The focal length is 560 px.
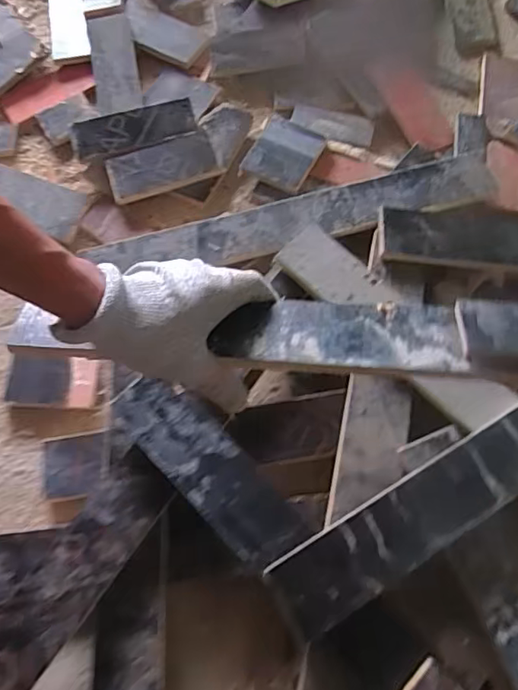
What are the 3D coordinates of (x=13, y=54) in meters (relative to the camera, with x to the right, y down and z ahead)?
(-0.372, -0.440, 0.787)

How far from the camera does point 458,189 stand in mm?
676

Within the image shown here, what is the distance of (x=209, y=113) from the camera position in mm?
750

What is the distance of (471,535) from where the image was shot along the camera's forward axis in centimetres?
52.7

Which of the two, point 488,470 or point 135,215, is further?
point 135,215

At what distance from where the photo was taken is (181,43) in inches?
31.76

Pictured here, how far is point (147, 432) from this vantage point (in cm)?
54.4

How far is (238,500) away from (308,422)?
0.115 metres

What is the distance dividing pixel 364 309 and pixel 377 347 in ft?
0.125

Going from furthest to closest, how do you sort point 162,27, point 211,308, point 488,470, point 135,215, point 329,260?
point 162,27 > point 135,215 > point 329,260 > point 488,470 > point 211,308

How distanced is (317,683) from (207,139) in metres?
0.610

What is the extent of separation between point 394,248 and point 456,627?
367mm

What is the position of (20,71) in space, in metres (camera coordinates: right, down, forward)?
(-0.358, -0.412, 0.786)

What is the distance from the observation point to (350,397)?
22.77 inches

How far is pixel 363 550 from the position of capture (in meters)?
0.509

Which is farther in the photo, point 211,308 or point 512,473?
point 512,473

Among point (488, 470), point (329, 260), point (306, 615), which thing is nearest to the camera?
point (306, 615)

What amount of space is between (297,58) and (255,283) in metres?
0.508

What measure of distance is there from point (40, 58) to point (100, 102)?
13.0 centimetres

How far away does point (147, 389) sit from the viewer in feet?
1.825

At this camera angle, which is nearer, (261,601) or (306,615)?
(306,615)

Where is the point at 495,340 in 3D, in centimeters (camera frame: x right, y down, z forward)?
(16.8, -0.5, 41.1)

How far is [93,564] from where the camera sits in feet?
1.722
